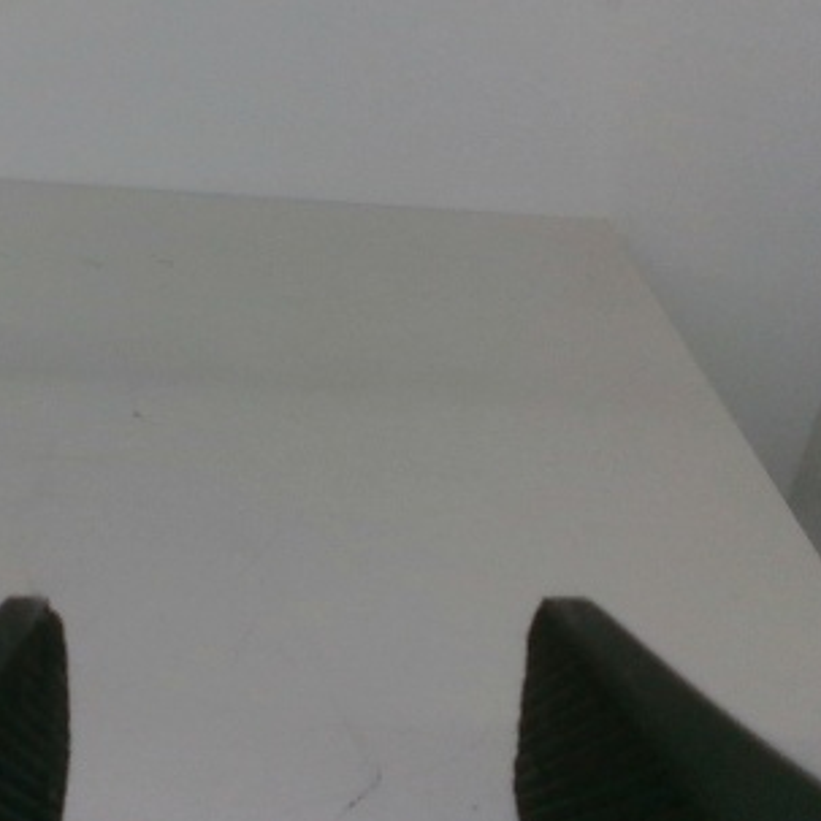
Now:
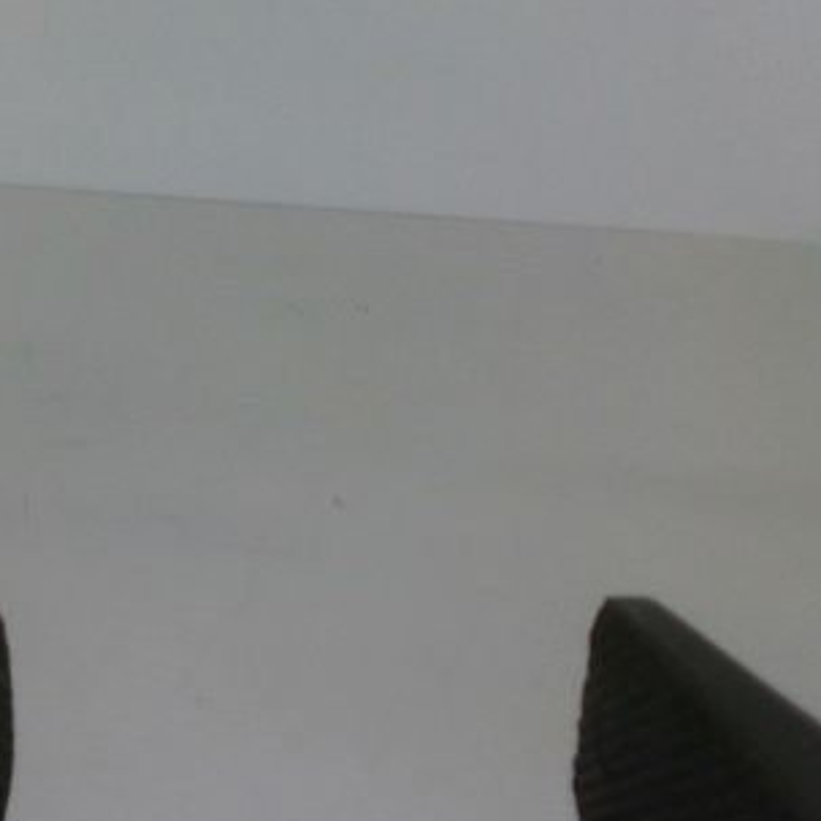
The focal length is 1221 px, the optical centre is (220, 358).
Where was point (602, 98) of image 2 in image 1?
[388, 66]
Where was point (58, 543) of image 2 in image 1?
out of view
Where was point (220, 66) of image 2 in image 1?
[9, 31]
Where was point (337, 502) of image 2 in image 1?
[126, 409]
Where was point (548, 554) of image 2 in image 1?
[349, 445]
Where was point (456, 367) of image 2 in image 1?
[254, 305]
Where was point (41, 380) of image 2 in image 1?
out of view
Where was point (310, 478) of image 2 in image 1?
[97, 389]
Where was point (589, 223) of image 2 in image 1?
[384, 201]
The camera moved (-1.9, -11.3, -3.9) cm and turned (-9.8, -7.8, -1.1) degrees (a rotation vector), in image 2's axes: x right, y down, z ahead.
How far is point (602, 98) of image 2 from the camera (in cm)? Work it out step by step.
Same point in image 1: (388, 66)
Lens distortion: small
With the camera's turn undone = (388, 66) rotated by (9.8, 7.8, 1.1) degrees = (586, -174)
Shift in y = -174 - 98 = -272 px
Pixels from centre = -174 - 358 = -532 px
Depth = (focal length * move down - pixels from centre * move ahead) / shift = (1221 * (-11.3) - (-532) * (-3.9)) / (-272) = (-13797.3 - 2074.8) / (-272) = -15872.1 / (-272) = 58.4 cm
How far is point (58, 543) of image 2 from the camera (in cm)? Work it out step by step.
Same point in image 1: out of view, so can't triangulate
Estimated depth: about 46.1 cm
